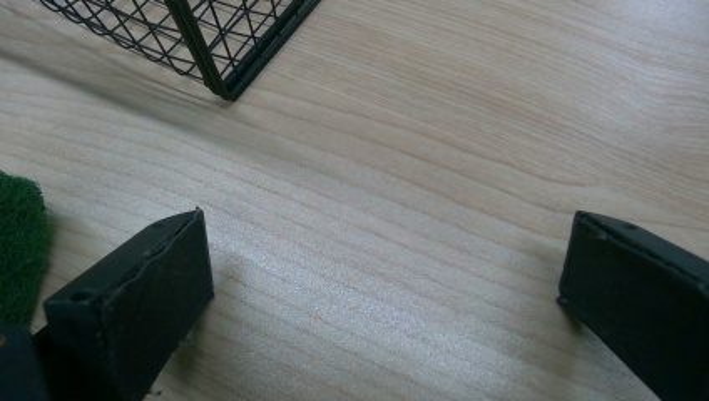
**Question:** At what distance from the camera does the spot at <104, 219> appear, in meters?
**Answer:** 0.105 meters

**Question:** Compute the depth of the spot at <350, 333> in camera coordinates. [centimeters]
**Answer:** 9.1 centimeters

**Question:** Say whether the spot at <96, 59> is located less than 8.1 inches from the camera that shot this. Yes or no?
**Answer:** yes

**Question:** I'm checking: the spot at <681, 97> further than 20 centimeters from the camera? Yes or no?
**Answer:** no

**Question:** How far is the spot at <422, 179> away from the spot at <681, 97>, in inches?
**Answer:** 3.9 inches

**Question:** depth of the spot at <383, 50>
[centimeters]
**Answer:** 13.6 centimeters

